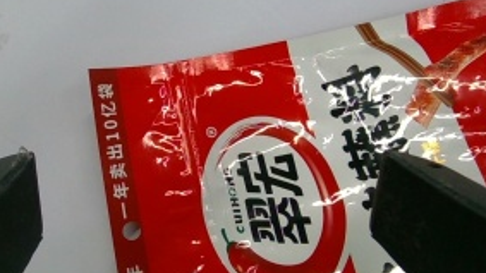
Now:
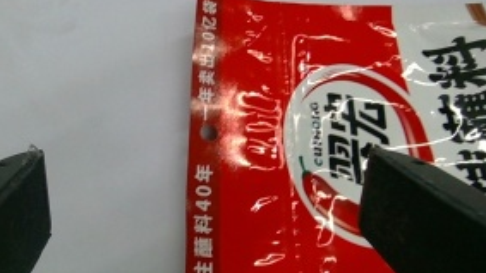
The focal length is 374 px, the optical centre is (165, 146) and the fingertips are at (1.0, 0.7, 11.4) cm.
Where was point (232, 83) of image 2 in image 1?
[144, 167]
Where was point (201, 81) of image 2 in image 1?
[114, 177]
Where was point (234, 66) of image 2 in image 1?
[142, 148]
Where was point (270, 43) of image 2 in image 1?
[173, 113]
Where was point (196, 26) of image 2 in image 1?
[96, 116]
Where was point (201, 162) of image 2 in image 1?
[130, 263]
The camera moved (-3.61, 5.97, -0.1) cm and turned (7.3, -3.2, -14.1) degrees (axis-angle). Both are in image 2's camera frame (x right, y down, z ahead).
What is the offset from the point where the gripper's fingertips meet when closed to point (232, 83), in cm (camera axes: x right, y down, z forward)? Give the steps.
Match in image 1: (144, 167)
Lens distortion: small
Without the rotation = (144, 167) rotated by (-7.3, 3.2, 14.1) degrees = (154, 212)
Disparity in y = 212 - 83 = 129 px
Pixels from centre = 212 - 146 = 66 px
Depth = (focal length × move down - pixels from centre × move ahead) / disparity = (374 × 5.97 - 66 × (-0.1)) / 129 = (2232.78 - (-6.6)) / 129 = 2239.38 / 129 = 17.4 cm
Right of the camera = (x - centre x) × depth / focal length = (232 - 165) × 17.4 / 374 = 3.1 cm
Down from the camera = (y - centre y) × depth / focal length = (83 - 146) × 17.4 / 374 = -2.9 cm
From the fingertips = (right, down, depth) - fingertips = (3.1, -2.9, 17.4) - (1.0, 0.7, 11.4) = (2.1, -3.6, 6.0) cm
Between the fingers? no
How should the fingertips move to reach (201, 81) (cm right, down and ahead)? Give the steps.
Match in image 1: (114, 177)
Lens distortion: small
Without the rotation = (114, 177) rotated by (-7.3, 3.2, 14.1) degrees = (122, 214)
Disparity in y = 214 - 81 = 133 px
Pixels from centre = 214 - 146 = 68 px
Depth = (focal length × move down - pixels from centre × move ahead) / disparity = (374 × 5.97 - 68 × (-0.1)) / 133 = (2232.78 - (-6.8)) / 133 = 2239.58 / 133 = 16.8 cm
Right of the camera = (x - centre x) × depth / focal length = (201 - 165) × 16.8 / 374 = 1.6 cm
Down from the camera = (y - centre y) × depth / focal length = (81 - 146) × 16.8 / 374 = -2.9 cm
From the fingertips = (right, down, depth) - fingertips = (1.6, -2.9, 16.8) - (1.0, 0.7, 11.4) = (0.6, -3.6, 5.4) cm
Between the fingers? no
